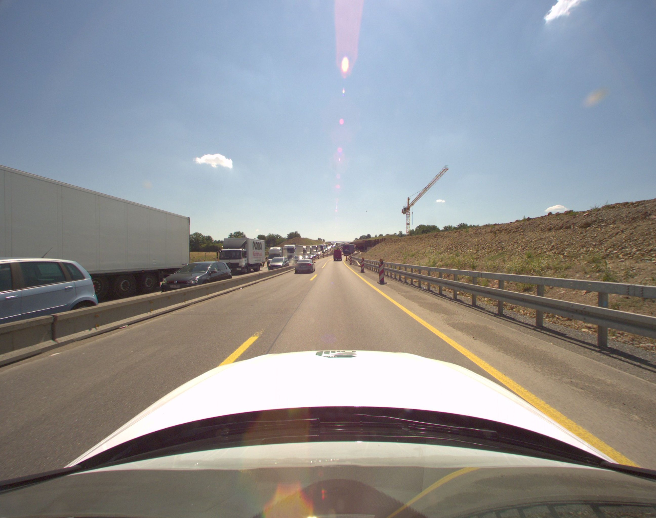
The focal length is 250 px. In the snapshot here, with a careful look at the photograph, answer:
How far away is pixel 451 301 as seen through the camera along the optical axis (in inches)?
360

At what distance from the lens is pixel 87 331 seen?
4.89 meters

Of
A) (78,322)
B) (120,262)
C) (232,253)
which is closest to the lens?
(78,322)

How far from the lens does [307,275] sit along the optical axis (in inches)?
856

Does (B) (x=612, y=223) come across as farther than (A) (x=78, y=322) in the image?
Yes

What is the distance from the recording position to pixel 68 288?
5264 mm

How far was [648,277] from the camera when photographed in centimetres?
783

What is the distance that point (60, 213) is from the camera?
7693 millimetres

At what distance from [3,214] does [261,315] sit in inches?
279

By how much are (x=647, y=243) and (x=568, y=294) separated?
12.1ft

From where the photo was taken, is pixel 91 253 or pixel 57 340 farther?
pixel 91 253

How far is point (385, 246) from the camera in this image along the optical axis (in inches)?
2225

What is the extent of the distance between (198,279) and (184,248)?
14.9 ft

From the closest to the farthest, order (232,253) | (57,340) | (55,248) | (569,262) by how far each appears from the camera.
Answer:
1. (57,340)
2. (55,248)
3. (569,262)
4. (232,253)

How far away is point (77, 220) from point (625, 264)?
1946 centimetres

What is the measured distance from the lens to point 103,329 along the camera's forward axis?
5.19 meters

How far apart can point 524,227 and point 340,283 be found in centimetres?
1457

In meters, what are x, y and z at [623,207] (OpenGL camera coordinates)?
(14.90, 2.53, -12.56)

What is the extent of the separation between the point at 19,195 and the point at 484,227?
94.5ft

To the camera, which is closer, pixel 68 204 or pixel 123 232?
pixel 68 204

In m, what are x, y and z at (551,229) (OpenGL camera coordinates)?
(13.76, 1.78, -15.46)

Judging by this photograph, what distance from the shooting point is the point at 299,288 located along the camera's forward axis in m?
12.6

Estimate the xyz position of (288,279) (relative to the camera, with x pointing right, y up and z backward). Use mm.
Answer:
(-3171, -1605, -17817)
